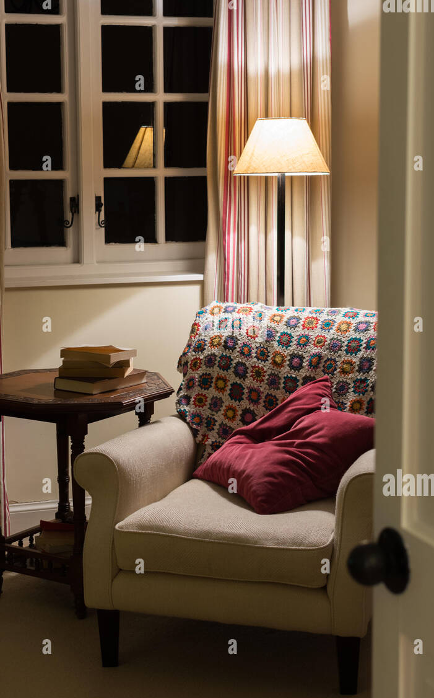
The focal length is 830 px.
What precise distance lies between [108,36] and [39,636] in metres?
2.32

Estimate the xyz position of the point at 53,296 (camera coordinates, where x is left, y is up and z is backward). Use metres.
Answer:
(0.66, 0.21, -3.36)

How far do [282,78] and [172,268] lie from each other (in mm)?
897

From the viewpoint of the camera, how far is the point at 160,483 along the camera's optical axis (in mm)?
2511

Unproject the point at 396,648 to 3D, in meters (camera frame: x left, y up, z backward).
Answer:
(-0.18, -0.31, -0.85)

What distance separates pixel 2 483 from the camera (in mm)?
3217

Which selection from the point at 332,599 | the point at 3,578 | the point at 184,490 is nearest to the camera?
the point at 332,599

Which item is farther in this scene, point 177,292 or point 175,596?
point 177,292

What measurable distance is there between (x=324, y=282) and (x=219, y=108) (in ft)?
2.74

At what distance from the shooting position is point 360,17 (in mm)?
3238

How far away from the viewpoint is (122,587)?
7.46 ft

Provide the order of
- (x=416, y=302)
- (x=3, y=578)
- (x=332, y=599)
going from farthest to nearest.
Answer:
1. (x=3, y=578)
2. (x=332, y=599)
3. (x=416, y=302)

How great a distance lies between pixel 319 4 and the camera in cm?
336

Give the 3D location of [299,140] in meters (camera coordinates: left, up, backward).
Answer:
(-0.30, 0.76, -3.05)

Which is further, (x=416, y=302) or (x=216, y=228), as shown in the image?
(x=216, y=228)

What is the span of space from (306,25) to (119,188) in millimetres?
1010

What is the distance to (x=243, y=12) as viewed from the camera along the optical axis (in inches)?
132

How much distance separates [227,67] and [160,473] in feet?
5.73

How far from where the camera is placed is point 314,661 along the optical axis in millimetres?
2402

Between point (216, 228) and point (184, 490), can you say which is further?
point (216, 228)

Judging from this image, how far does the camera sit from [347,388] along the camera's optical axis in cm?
258

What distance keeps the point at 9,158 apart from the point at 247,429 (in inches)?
62.3

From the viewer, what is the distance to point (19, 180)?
3.40 m
